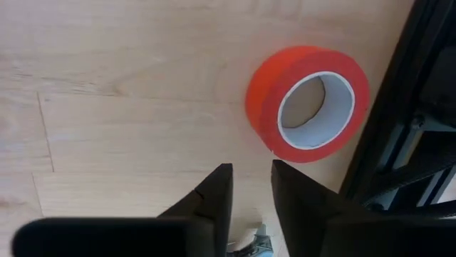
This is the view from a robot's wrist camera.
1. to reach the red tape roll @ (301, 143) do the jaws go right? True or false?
true
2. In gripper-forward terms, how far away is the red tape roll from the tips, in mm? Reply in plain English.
Looking down the gripper's axis, the fingertips are behind the red tape roll by 31 mm.
